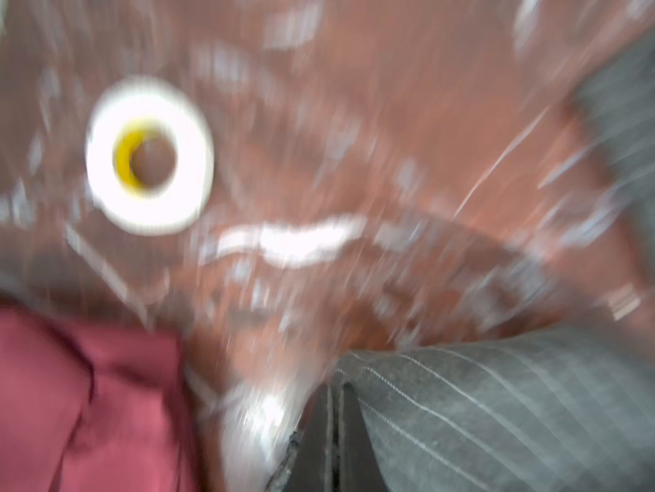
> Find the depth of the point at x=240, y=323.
It's 0.170 m away.
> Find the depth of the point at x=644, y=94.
It's 0.129 m away.
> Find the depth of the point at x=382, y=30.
It's 0.148 m away.
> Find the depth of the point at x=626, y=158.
It's 0.132 m away.
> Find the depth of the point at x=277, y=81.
It's 0.159 m away.
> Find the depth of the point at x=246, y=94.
It's 0.162 m away.
